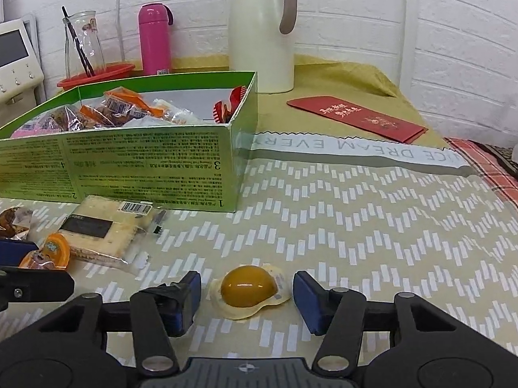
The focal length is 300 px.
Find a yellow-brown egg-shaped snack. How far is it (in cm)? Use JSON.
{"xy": [247, 285], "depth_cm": 15.7}
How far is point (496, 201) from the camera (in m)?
0.230
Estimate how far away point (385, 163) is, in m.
0.295
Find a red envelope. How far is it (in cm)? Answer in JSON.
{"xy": [332, 108], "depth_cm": 45.8}
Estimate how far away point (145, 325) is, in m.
0.072
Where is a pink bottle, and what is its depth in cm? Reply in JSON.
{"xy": [156, 17], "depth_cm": 52.5}
